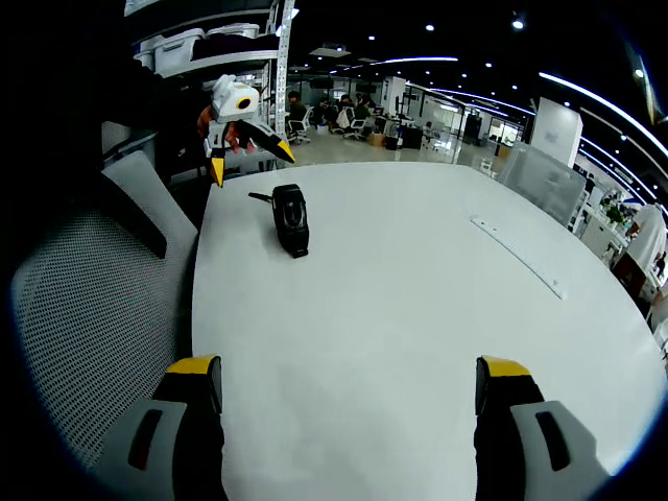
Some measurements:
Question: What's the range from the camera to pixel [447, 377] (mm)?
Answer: 192

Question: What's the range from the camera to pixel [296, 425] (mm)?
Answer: 151

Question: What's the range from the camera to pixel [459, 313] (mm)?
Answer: 260

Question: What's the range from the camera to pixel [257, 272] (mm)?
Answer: 294

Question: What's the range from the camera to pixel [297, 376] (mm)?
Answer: 190

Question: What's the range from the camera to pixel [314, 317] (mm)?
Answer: 246

